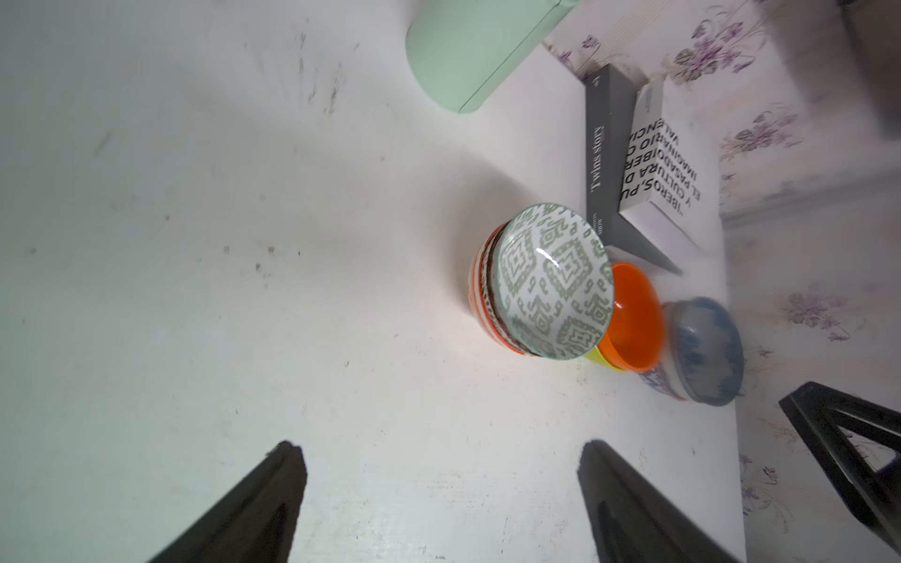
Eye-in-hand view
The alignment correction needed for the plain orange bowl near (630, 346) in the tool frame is 0.22m right and 0.14m down.
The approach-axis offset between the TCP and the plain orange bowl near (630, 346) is 0.23m.
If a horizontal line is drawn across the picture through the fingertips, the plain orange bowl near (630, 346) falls above it.
